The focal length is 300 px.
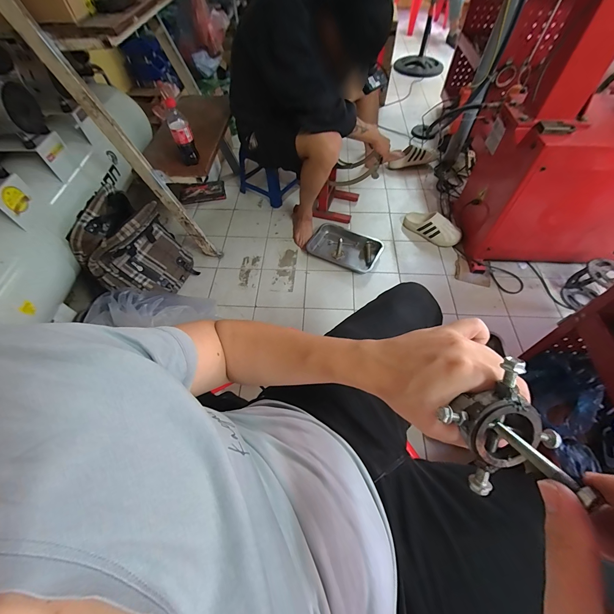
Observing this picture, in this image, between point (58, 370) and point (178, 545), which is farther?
point (58, 370)

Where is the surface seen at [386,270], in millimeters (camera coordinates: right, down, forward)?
(334, -154, 1251)

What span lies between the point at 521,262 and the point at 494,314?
0.318 m

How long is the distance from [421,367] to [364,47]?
960 millimetres

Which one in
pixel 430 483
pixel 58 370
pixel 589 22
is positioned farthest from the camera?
pixel 589 22

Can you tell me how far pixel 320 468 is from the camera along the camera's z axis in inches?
12.46

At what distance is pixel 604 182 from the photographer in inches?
39.66

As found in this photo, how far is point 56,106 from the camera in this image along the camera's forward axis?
891mm

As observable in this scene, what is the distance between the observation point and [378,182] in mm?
1553

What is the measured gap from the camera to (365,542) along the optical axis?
28.8 cm

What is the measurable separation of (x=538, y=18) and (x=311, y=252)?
1.243 meters

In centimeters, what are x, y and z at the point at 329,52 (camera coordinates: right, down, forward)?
(6.3, -69.7, 81.2)

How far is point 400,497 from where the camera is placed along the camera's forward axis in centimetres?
37.7

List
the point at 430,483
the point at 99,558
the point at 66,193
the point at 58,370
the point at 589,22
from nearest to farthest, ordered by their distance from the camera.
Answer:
the point at 99,558 < the point at 58,370 < the point at 430,483 < the point at 589,22 < the point at 66,193

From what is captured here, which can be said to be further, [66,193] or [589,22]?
[66,193]

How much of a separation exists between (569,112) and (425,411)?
1132mm

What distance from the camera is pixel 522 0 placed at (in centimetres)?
106.9

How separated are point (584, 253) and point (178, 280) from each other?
1.610 meters

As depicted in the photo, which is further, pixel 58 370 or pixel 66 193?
pixel 66 193

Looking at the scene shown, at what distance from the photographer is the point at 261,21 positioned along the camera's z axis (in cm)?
87.7

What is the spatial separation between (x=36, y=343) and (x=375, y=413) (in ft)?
1.329

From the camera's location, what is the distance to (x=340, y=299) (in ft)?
3.936

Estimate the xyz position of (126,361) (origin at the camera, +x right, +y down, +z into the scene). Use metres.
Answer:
(-0.133, 0.041, 0.219)
